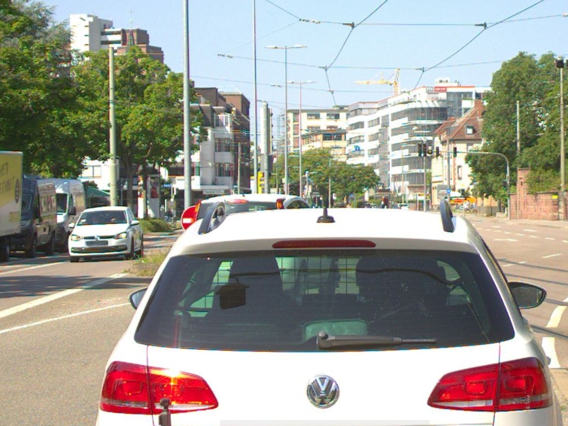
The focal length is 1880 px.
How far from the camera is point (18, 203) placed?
175 feet

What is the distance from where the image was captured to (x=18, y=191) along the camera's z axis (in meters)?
53.0

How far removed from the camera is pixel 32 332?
2140 centimetres

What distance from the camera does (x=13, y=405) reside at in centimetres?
1409

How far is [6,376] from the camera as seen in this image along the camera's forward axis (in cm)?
1633

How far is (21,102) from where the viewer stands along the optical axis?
65.5m

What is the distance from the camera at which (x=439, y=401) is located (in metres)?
6.00
